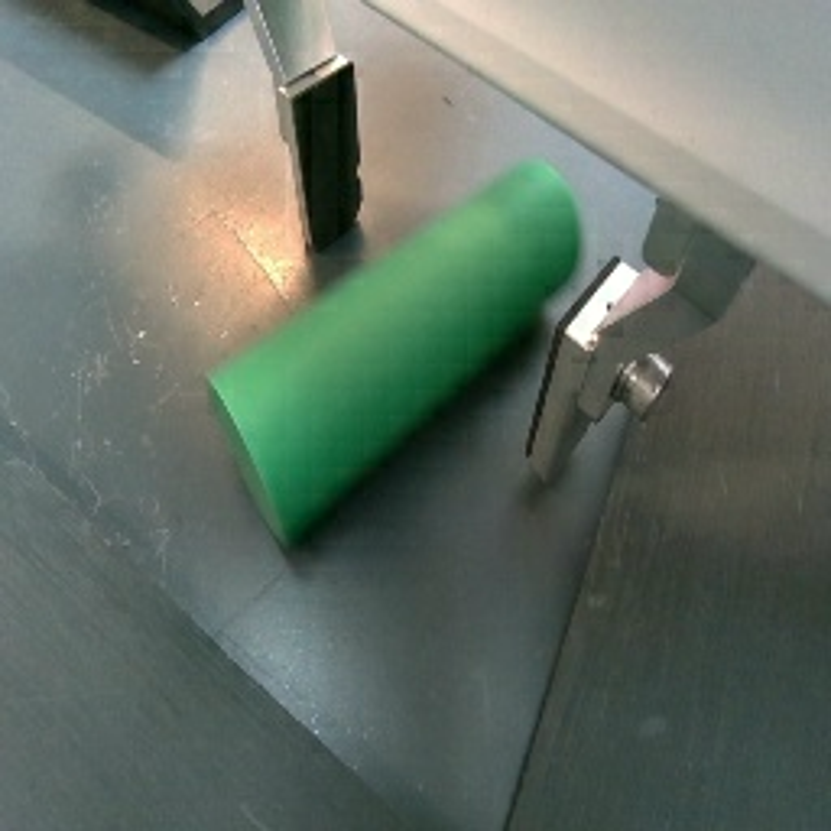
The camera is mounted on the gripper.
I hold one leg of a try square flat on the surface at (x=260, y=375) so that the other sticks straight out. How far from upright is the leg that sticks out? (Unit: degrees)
16
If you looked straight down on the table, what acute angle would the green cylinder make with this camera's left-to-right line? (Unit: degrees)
33
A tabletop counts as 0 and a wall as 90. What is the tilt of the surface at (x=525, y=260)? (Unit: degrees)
42
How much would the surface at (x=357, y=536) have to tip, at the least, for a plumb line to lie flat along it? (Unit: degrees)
90
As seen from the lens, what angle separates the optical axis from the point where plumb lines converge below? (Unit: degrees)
34
